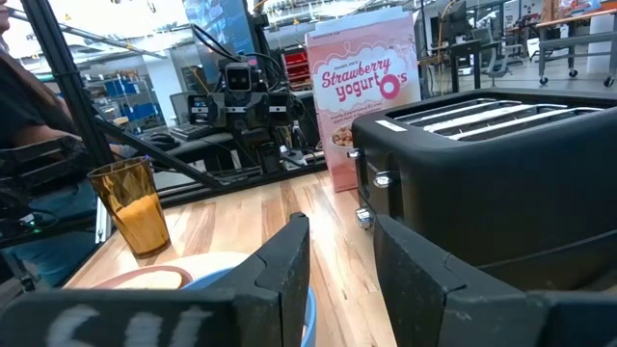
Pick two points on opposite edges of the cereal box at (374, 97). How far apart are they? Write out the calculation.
Real span ≈ 20.4 cm
Edge pixels: (315, 107), (419, 91)
Span in pixels = √((419 − 315)² + (107 − 91)²) = 105 px
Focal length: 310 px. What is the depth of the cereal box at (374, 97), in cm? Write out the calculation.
Distance = focal length × real span ÷ span in pixels = 310 × 20.4 ÷ 105 = 60.2 cm
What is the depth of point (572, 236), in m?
0.270
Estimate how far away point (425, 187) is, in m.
0.257
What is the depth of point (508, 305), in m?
0.045
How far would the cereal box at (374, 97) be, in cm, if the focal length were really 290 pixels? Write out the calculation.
Distance = focal length × real span ÷ span in pixels = 290 × 20.4 ÷ 105 = 56.3 cm
